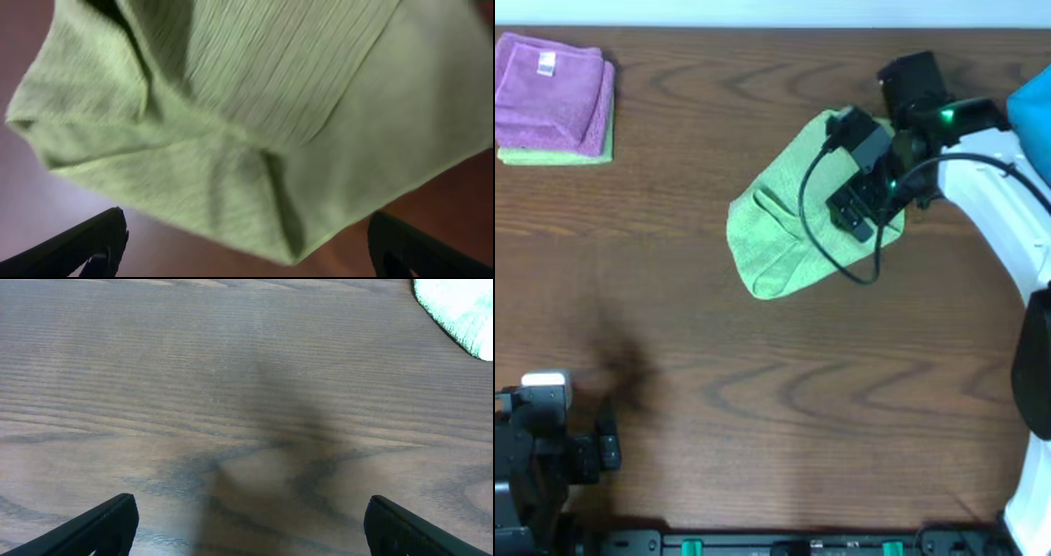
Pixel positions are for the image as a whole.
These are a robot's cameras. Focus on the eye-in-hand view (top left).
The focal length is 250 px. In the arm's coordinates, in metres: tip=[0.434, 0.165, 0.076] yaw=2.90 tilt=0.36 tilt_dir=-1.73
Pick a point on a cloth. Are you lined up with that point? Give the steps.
Cloth: at (254, 131)
Spot straight below the gripper: (248, 178)
Error right in the picture ≈ 0.004 m
Error up in the picture ≈ 0.033 m
Picture right, in the arm's axes = (cos(yaw), sin(yaw)) = (cos(2.90), sin(2.90)) = (-0.971, 0.239)
Picture up, in the arm's axes = (-sin(yaw), cos(yaw)) = (-0.239, -0.971)
Move = error right × picture right + error up × picture up = 0.004 × (-0.971, 0.239) + 0.033 × (-0.239, -0.971) = (-0.012, -0.031) m
Goal = tip + move = (0.434, 0.165) + (-0.012, -0.031) = (0.422, 0.134) m
Length of the move = √((-0.012)² + (-0.031)²) = 0.033 m
Lined up (within 0.02 m)? 0.033 ≥ 0.02, so no
